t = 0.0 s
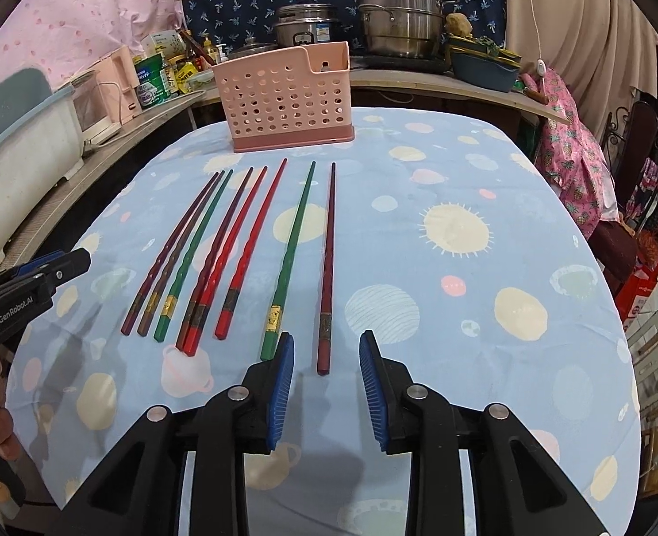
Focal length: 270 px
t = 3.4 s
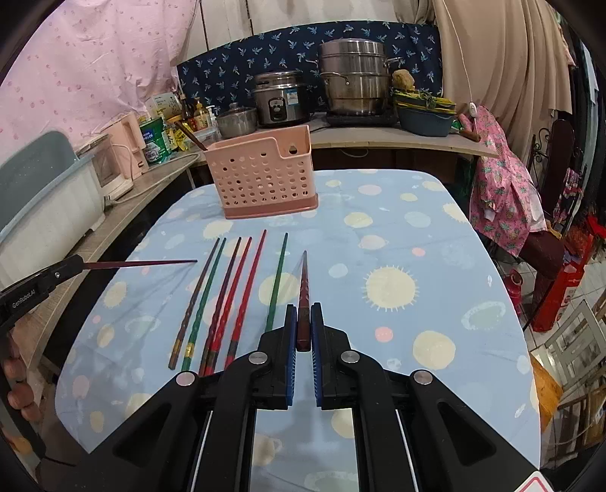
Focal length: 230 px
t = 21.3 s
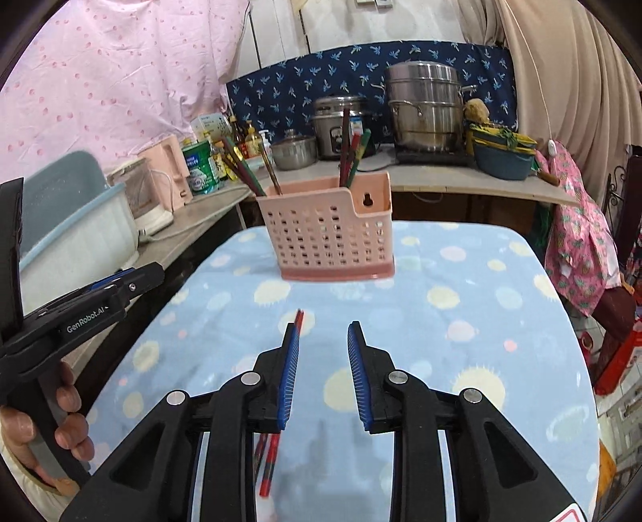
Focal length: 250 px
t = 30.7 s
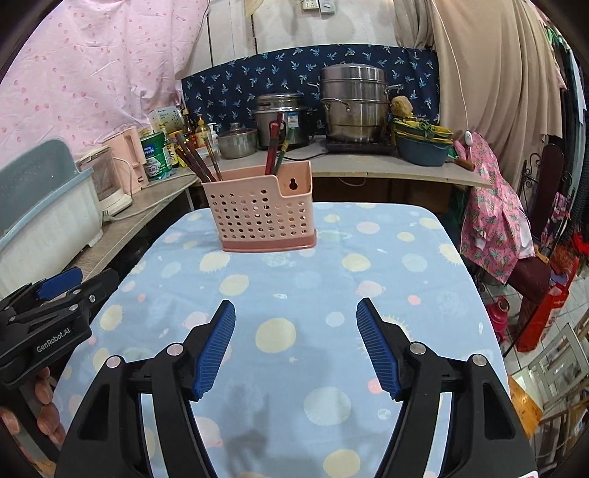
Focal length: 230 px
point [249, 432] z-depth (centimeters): 17
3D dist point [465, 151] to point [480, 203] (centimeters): 35
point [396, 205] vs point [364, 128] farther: point [364, 128]
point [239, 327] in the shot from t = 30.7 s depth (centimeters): 29
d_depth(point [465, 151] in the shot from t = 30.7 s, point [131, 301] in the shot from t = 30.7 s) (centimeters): 48
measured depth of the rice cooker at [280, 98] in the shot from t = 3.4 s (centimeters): 81
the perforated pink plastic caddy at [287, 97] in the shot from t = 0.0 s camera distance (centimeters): 31
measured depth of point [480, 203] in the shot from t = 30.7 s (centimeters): 67
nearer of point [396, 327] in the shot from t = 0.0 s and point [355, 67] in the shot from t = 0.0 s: point [396, 327] in the shot from t = 0.0 s
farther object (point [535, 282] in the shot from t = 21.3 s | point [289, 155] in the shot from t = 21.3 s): point [289, 155] in the shot from t = 21.3 s
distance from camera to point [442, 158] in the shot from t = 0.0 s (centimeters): 31
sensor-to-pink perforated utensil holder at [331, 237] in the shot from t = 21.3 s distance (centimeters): 34
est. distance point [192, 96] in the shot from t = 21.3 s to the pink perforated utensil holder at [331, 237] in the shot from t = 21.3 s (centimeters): 110
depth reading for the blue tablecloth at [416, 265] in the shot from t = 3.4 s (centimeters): 29
